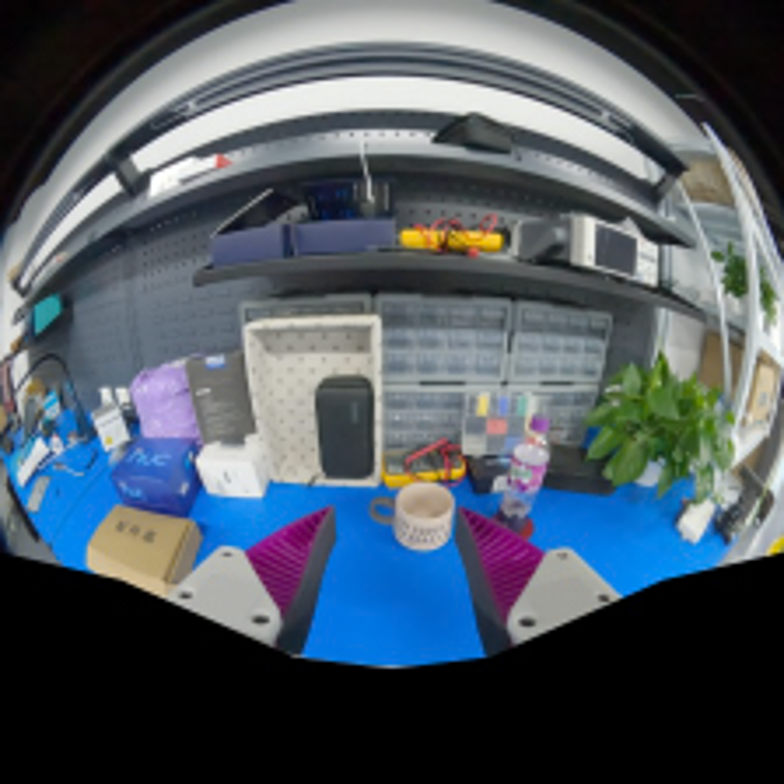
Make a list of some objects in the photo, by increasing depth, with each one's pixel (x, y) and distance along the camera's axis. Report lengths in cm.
- plastic bottle: [530, 463], 41.4 cm
- blue box: [155, 474], 44.6 cm
- blue box: [264, 243], 44.7 cm
- yellow multimeter: [411, 239], 47.5 cm
- blue box: [362, 232], 49.0 cm
- beige ceramic mug: [425, 512], 52.3 cm
- white small box: [225, 470], 54.6 cm
- black rectangular case: [344, 407], 55.6 cm
- purple bag: [162, 400], 55.8 cm
- black rectangular case: [218, 386], 57.1 cm
- beige pegboard bin: [285, 358], 59.7 cm
- yellow multimeter: [428, 467], 62.4 cm

